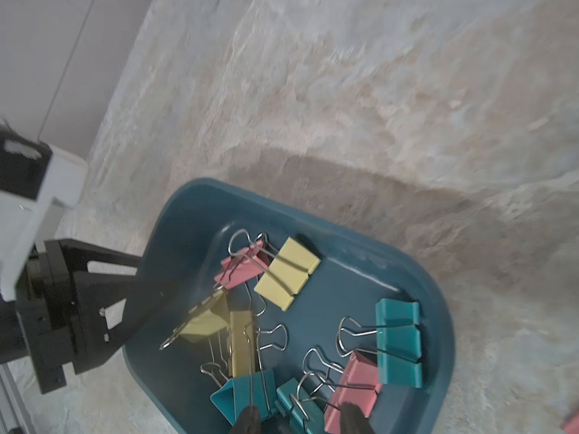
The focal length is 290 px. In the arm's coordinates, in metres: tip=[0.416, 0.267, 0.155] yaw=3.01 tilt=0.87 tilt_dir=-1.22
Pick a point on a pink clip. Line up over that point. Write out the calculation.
Pink clip: pixel (360, 372)
Going straight down, the gripper lands at: (379, 382)
Gap right in the image ≈ -0.015 m
Gap up in the image ≈ 0.004 m
Image right, in the arm's axes = (cos(yaw), sin(yaw)) = (cos(3.01), sin(3.01)) = (-0.991, 0.131)
Image up, in the arm's axes = (-sin(yaw), cos(yaw)) = (-0.131, -0.991)
Move = gap right * image right + gap up * image up = -0.015 * (-0.991, 0.131) + 0.004 * (-0.131, -0.991) = (0.014, -0.006) m
Target = tip + move = (0.416, 0.267) + (0.014, -0.006) = (0.430, 0.261) m
Length of the move = sqrt(0.014^2 + (-0.006)^2) = 0.015 m
Lined up before moving (within 0.02 m)? 0.015 < 0.02, so yes
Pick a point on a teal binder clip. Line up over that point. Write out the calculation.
Teal binder clip: pixel (397, 350)
Going straight down, the gripper lands at: (379, 382)
Gap right in the image ≈ 0.011 m
Gap up in the image ≈ 0.018 m
Image right, in the arm's axes = (cos(yaw), sin(yaw)) = (cos(3.01), sin(3.01)) = (-0.991, 0.131)
Image up, in the arm's axes = (-sin(yaw), cos(yaw)) = (-0.131, -0.991)
Move = gap right * image right + gap up * image up = 0.011 * (-0.991, 0.131) + 0.018 * (-0.131, -0.991) = (-0.013, -0.016) m
Target = tip + move = (0.416, 0.267) + (-0.013, -0.016) = (0.403, 0.251) m
Length of the move = sqrt((-0.013)^2 + (-0.016)^2) = 0.021 m
Lined up before moving (within 0.02 m)? 0.021 >= 0.02, so no
